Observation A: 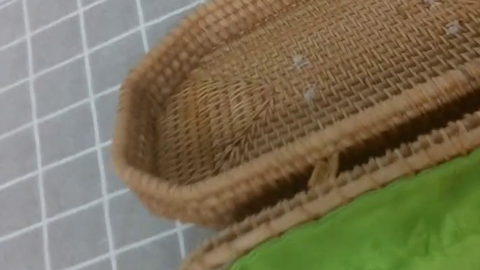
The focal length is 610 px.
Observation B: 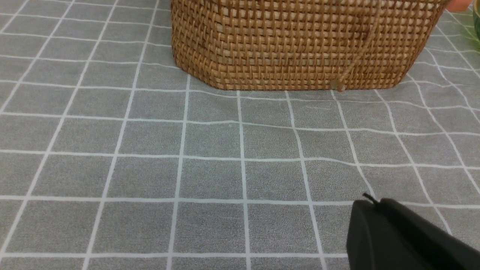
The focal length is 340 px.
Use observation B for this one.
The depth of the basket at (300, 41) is 30.0 cm.
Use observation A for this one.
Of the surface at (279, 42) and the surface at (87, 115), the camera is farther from the surface at (87, 115).
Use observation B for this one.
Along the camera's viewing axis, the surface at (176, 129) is 28.5 cm out.
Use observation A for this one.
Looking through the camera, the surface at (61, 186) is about 44.8 cm away.
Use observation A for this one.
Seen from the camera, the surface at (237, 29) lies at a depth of 39.3 cm.
